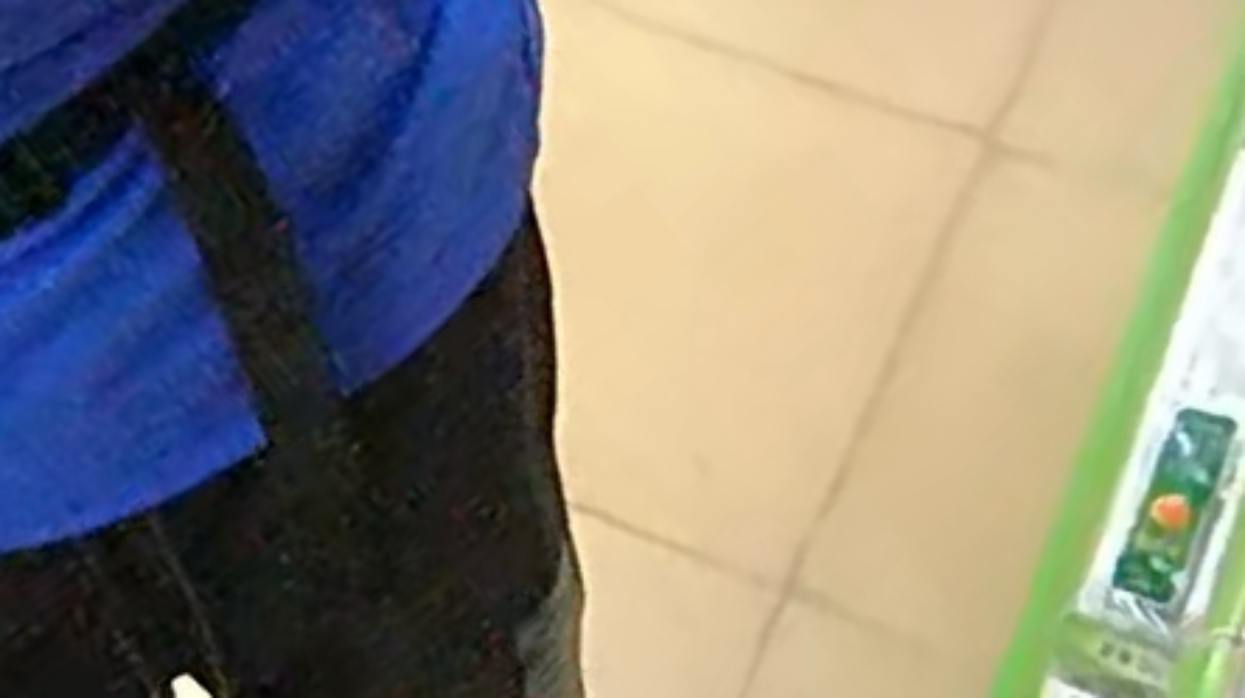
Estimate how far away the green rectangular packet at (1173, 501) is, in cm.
126.3
